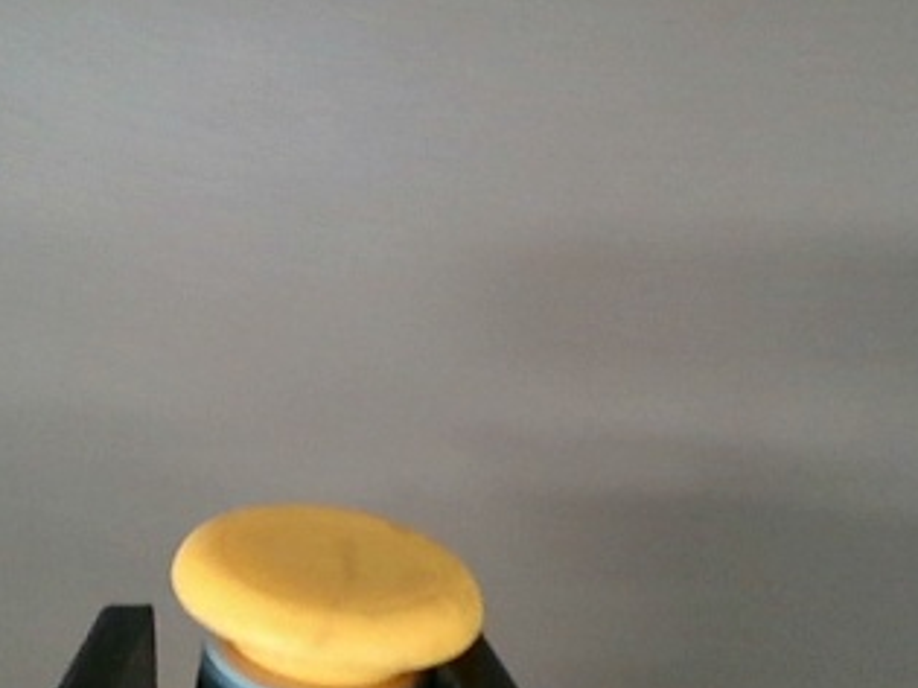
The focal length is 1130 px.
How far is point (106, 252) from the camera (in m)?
0.288
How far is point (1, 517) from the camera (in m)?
0.301
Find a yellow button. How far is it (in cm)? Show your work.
Position in the image: (324, 648)
Edge pixels: (179, 602), (482, 602)
Apparent size = 482 - 179 = 303 px
Real size ≈ 3.6 cm
Distance from the camera = focal length * real size / apparent size = 1130 * 3.6 / 303 = 13.4 cm
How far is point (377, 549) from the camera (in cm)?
14.2
